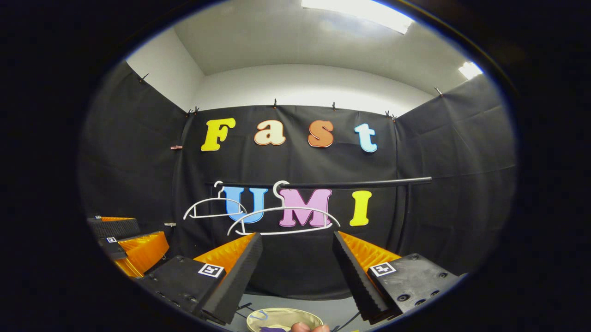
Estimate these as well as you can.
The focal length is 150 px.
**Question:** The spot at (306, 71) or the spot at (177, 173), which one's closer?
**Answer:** The spot at (177, 173) is closer.

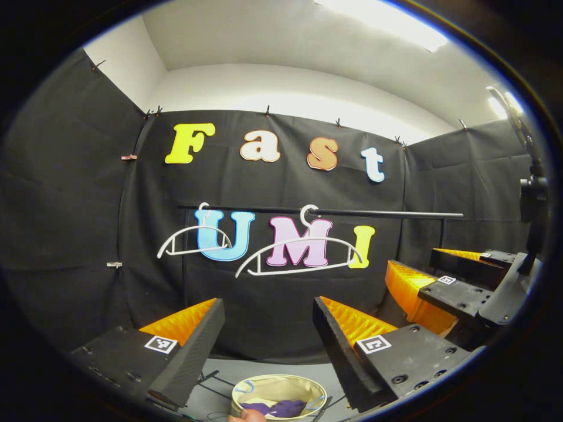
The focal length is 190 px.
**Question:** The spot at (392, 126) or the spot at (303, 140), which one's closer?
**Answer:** The spot at (303, 140) is closer.

